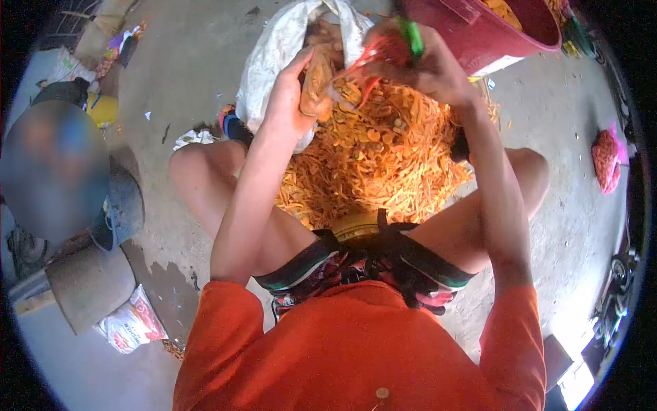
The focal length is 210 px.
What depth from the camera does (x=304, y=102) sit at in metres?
0.247

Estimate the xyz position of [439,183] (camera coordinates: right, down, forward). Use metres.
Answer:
(0.429, -0.081, 0.679)

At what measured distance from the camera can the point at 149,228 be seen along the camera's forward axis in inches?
39.60

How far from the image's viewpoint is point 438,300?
353 mm

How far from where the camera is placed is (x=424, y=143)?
0.502 metres

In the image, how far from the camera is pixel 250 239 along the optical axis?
0.296 m

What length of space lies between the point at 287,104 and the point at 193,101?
36.56 inches

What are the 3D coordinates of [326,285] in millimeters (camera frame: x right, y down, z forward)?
(11, 155, 395)

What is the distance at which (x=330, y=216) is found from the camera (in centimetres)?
75.5

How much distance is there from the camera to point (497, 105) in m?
0.601

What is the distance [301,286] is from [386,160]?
38.4 centimetres

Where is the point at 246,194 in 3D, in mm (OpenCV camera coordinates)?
(-99, -16, 269)

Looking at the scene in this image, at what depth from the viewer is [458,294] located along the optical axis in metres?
0.791

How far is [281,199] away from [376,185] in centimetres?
36.5

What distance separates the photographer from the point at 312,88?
24.1cm
